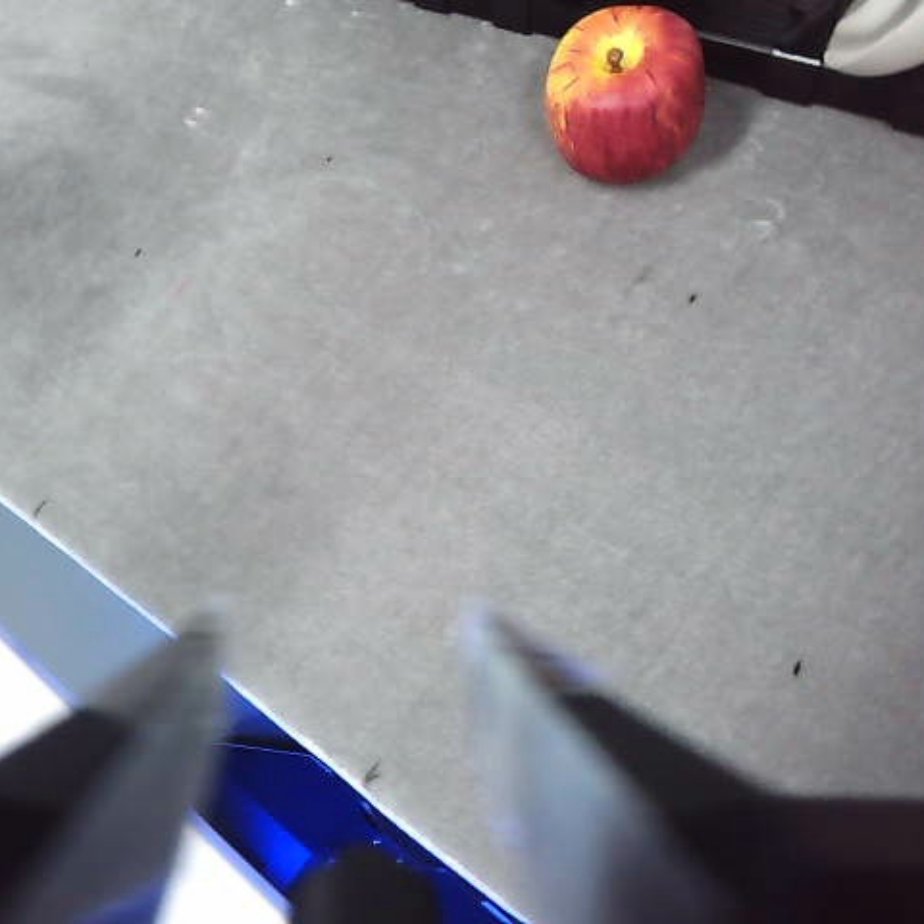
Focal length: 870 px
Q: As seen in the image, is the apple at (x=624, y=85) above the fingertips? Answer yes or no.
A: yes
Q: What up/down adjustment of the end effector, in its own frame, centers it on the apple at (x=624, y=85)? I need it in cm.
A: 8.6 cm up
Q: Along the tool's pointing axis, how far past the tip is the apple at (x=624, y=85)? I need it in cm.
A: 28.6 cm
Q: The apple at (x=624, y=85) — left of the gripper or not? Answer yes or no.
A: no
